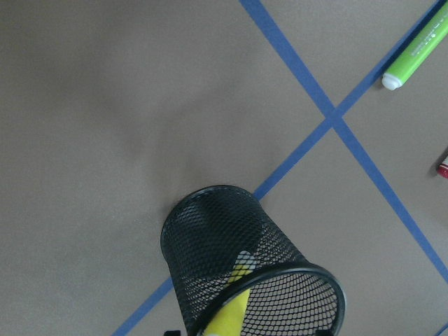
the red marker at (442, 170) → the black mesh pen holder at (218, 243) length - 24 centimeters
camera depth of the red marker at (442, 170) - 30 centimeters
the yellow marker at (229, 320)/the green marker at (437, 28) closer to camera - the yellow marker
